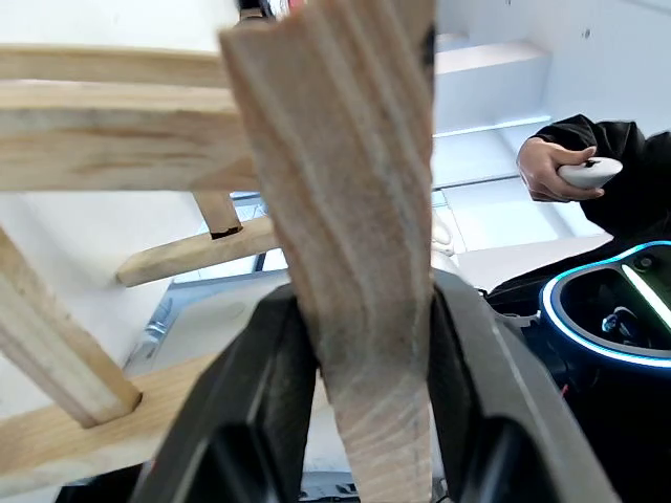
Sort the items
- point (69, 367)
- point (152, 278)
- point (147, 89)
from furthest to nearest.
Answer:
1. point (152, 278)
2. point (69, 367)
3. point (147, 89)

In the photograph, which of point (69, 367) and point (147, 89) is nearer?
point (147, 89)

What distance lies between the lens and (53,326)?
11.8 centimetres

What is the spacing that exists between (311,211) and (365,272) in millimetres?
17

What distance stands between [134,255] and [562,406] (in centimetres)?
30.8

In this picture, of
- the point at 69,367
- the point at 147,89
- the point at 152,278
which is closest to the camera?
the point at 147,89

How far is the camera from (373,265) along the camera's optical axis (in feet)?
0.211

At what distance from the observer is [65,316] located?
123 mm

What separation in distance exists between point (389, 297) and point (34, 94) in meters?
0.100

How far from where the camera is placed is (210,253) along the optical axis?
263 millimetres

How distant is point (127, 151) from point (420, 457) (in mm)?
122

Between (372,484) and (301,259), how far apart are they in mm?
94

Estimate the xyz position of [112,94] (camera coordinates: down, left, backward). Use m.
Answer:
(-0.043, 0.057, -0.078)

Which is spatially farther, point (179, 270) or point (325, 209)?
point (179, 270)

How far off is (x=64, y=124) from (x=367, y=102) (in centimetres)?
7.4

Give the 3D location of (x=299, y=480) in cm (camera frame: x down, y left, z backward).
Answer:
(4.5, 1.0, -6.7)

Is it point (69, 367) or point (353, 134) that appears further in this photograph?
point (69, 367)

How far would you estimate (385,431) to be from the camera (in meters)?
0.093

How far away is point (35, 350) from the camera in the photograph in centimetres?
11.6

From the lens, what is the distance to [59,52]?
6.02 inches

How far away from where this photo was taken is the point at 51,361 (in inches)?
4.72

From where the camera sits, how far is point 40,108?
0.242ft

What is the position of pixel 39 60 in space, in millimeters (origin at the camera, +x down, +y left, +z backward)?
(-102, 150, -152)
